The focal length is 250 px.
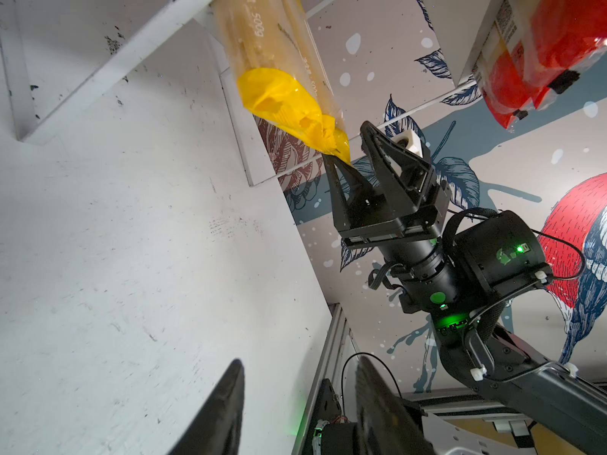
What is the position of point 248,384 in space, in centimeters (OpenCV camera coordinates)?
(-6.5, 17.1, 30.1)

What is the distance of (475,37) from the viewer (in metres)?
0.23

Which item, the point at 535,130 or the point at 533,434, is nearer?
the point at 535,130

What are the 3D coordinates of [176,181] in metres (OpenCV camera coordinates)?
(-0.147, -0.050, 0.292)

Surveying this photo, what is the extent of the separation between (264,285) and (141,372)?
0.20m

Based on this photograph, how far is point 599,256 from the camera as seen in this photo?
18.83 inches

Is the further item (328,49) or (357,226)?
(328,49)

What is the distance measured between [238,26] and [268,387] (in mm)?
351

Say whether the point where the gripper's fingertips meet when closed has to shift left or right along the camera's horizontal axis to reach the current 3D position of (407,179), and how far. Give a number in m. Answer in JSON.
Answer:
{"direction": "right", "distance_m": 0.095}

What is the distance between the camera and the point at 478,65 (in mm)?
274

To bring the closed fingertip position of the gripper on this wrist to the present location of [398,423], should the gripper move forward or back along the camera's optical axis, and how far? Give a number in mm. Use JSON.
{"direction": "back", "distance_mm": 30}

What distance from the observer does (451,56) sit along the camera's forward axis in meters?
0.30

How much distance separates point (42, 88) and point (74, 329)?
6.89 inches

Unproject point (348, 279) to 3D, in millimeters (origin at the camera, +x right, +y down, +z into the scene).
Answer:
(111, 122, 649)

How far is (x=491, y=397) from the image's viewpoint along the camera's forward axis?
262 millimetres

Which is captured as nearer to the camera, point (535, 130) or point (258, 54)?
point (258, 54)

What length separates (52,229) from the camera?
17.6 centimetres

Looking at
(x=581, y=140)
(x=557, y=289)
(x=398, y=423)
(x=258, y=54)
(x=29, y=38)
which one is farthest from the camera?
(x=557, y=289)

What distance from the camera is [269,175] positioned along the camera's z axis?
522 millimetres

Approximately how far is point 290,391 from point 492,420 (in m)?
0.53

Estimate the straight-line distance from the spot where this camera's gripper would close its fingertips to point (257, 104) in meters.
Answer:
0.11

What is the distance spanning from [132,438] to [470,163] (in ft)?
1.98

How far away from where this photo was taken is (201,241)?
0.30 metres

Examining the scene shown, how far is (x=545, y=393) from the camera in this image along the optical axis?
0.823 ft

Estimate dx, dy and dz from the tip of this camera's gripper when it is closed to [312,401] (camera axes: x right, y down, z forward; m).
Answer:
(0.016, 0.204, 0.310)

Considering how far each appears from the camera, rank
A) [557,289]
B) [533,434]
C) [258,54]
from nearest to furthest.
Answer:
[258,54], [557,289], [533,434]

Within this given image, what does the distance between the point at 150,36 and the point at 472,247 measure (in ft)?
0.99
